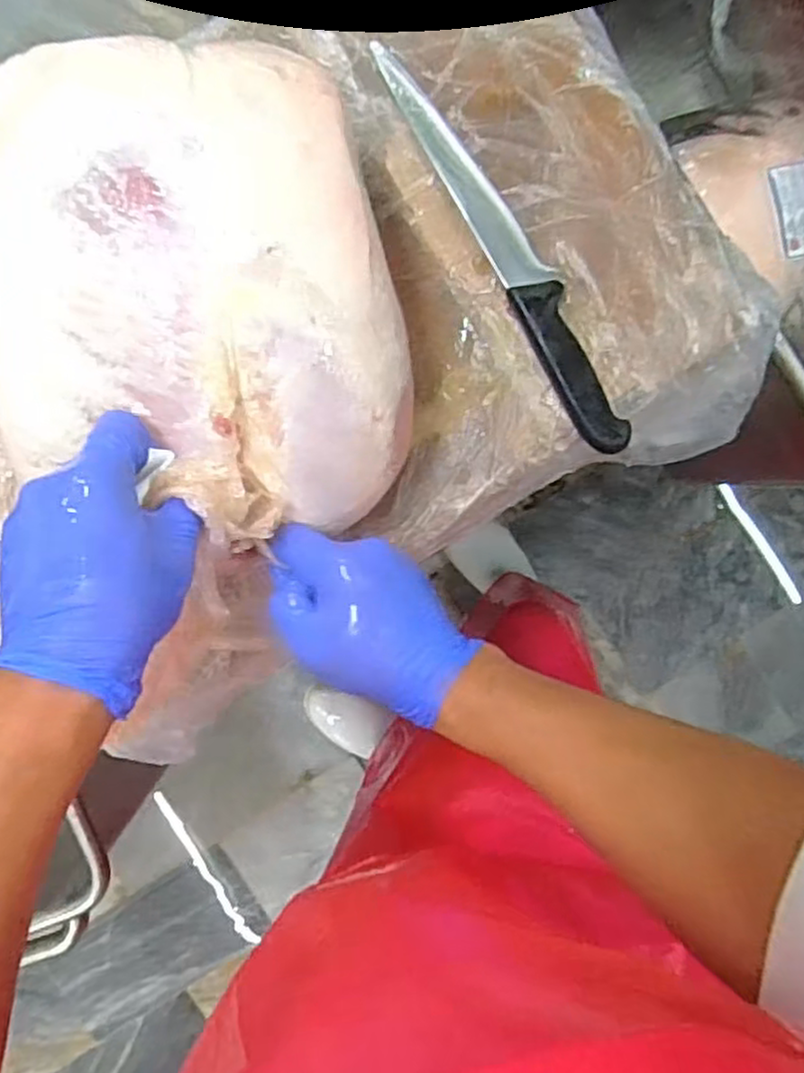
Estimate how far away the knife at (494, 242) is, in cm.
51.2
